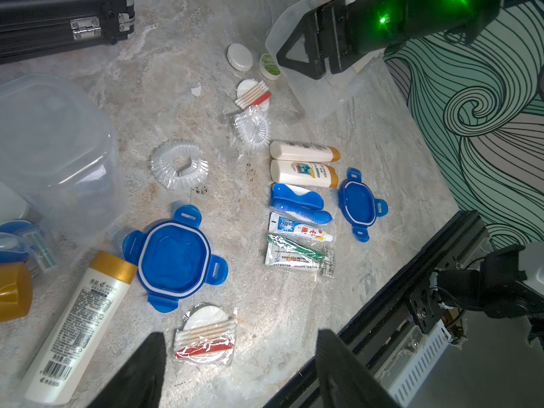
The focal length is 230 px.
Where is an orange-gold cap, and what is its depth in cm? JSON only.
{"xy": [114, 267], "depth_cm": 22.6}
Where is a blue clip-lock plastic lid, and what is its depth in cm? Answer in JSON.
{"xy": [174, 260], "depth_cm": 26.9}
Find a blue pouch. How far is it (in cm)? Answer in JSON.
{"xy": [302, 201], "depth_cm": 36.3}
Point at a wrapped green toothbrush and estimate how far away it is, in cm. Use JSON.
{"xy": [296, 253], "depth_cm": 34.5}
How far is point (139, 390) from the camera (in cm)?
7.0
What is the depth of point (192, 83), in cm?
34.4
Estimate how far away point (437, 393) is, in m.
0.385
